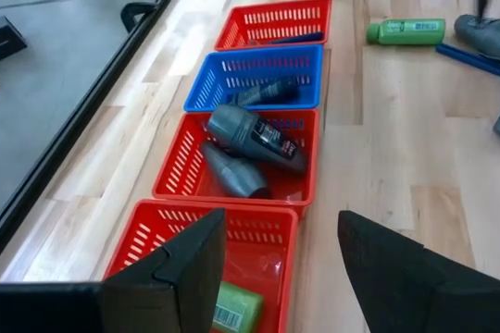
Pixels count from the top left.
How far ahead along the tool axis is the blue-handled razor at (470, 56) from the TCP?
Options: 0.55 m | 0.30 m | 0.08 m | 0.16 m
0.30 m
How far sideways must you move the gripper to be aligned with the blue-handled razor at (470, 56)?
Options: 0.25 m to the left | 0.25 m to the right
0.25 m to the right
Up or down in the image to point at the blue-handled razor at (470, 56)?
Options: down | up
up
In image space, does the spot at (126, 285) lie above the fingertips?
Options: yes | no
no
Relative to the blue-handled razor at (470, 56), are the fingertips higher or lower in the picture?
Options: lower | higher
lower
